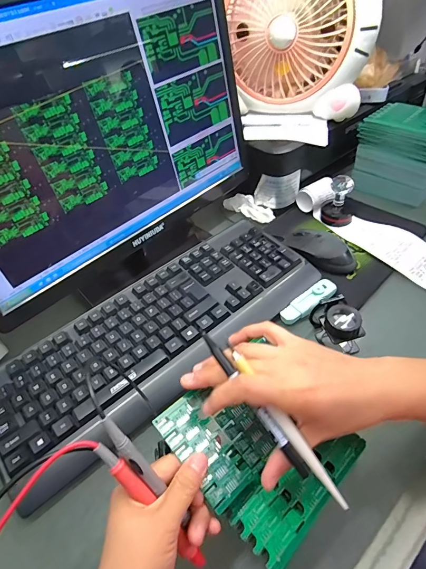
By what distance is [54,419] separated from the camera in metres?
0.366

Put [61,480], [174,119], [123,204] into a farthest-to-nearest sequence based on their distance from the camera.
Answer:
[123,204] > [174,119] > [61,480]

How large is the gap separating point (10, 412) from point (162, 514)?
218 millimetres

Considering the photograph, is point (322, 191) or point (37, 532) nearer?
point (37, 532)

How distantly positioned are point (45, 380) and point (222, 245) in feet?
0.961

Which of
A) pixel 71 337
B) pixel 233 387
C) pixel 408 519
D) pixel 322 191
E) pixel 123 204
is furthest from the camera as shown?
pixel 123 204

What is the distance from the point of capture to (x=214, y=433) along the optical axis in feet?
0.995

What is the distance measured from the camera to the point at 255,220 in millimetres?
618

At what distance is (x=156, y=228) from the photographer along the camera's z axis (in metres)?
0.512

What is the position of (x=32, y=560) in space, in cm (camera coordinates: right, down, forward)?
(-16.1, 24.7, 31.5)

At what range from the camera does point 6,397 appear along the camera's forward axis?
38.1cm

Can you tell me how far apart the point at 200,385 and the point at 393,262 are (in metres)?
0.366

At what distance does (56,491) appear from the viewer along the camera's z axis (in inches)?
13.59

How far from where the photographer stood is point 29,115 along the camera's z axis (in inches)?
14.07

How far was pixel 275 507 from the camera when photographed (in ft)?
0.951

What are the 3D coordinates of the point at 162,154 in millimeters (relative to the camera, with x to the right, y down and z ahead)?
(-69, -177, 480)

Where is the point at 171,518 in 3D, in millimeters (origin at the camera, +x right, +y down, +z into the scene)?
(-29, 164, 247)

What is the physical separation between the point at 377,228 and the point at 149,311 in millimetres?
378

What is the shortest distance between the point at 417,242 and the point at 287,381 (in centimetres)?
36.4

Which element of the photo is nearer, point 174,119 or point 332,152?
point 174,119

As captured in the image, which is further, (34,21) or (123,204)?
(123,204)

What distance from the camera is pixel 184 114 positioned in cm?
48.1

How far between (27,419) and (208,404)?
218mm
